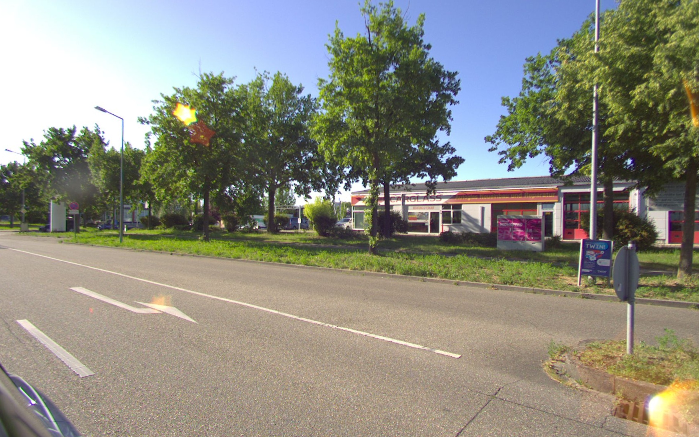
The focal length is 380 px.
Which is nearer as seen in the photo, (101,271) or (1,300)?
(1,300)

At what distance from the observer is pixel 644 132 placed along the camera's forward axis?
33.2ft

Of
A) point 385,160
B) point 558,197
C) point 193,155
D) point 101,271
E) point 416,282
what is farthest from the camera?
point 558,197

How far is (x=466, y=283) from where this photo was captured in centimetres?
1047

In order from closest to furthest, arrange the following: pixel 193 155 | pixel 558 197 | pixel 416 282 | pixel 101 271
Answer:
pixel 416 282, pixel 101 271, pixel 193 155, pixel 558 197

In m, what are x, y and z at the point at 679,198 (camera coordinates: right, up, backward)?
(14.83, 0.88, -17.28)

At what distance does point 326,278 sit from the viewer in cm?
1134

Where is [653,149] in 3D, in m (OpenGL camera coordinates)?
(8.05, 1.79, -10.16)

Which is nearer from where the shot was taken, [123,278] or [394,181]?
[123,278]

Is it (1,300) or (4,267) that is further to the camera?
(4,267)

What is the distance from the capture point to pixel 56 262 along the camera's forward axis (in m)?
14.6

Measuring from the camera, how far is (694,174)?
31.6 ft

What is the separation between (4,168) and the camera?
195 ft

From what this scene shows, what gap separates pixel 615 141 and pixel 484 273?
4.69 m

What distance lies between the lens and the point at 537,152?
16.8m

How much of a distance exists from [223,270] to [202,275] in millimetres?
1593

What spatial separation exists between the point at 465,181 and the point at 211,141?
2867 cm

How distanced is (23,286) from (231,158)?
1230cm

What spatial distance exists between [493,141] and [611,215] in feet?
21.0

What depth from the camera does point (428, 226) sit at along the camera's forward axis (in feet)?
115

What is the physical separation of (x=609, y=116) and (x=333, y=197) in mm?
23980

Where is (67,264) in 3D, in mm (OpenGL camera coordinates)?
(-10415, -1644, -14056)

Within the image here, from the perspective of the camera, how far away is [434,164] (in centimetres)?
2378
